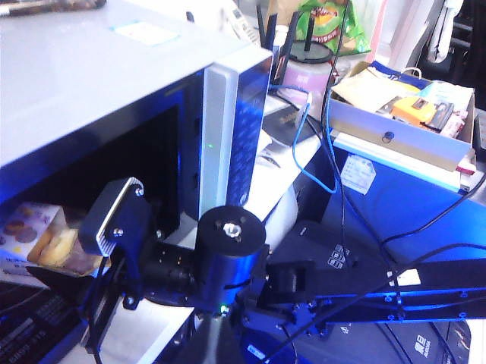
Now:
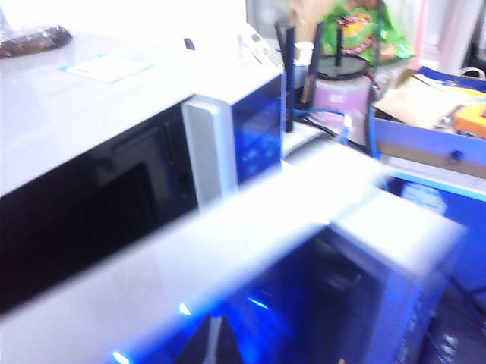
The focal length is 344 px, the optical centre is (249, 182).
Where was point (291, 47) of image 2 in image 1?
[273, 30]
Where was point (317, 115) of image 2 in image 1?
[284, 91]
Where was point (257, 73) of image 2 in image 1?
[255, 54]
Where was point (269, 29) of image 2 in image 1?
[249, 8]
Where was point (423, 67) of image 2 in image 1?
[375, 61]
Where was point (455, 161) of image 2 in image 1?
[386, 140]
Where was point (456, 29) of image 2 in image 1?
[406, 32]
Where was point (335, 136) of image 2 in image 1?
[297, 110]
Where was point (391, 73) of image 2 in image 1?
[349, 63]
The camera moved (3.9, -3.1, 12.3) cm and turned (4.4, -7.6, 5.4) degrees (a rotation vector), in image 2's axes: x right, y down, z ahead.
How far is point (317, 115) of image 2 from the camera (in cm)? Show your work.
Match in image 1: (284, 91)
Lens distortion: small
With the camera's turn undone = (284, 91) rotated by (-4.4, 7.6, -5.4) degrees = (322, 112)
Disparity in x = 322 − 317 = 5 px, too small to triangulate
Estimated depth ≈ 69.4 cm
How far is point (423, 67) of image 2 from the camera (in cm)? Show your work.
Match in image 1: (375, 61)
Lens distortion: small
With the camera's turn undone = (375, 61) rotated by (-4.4, 7.6, -5.4) degrees = (414, 70)
Disparity in x = 414 − 423 = -9 px, too small to triangulate
Estimated depth ≈ 77.9 cm
